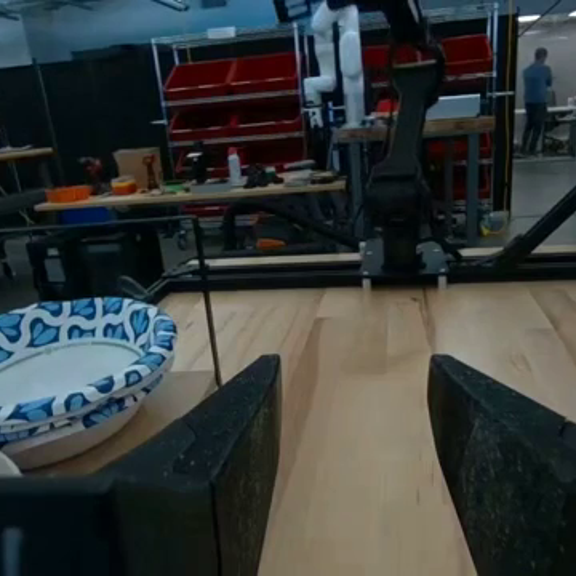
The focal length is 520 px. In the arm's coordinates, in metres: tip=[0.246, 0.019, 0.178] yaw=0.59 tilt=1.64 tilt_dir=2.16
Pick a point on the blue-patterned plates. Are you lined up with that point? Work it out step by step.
Blue-patterned plates: pixel (28, 360)
Going straight down, the gripper lands: below the image
Offset right in the image ≈ -0.258 m
Offset up in the image ≈ 0.289 m
Image right, in the arm's axes = (cos(yaw), sin(yaw)) = (cos(0.59), sin(0.59)) = (0.831, 0.556)
Image up, in the arm's axes = (-sin(yaw), cos(yaw)) = (-0.556, 0.831)
Move = offset right * image right + offset up * image up = -0.258 * (0.831, 0.556) + 0.289 * (-0.556, 0.831) = (-0.375, 0.097) m
New position = tip + move = (0.246, 0.019) + (-0.375, 0.097) = (-0.129, 0.116) m
Length of the move = sqrt((-0.375)^2 + 0.097^2) = 0.387 m
Lined up (within 0.02 m)? 0.387 >= 0.02, so no
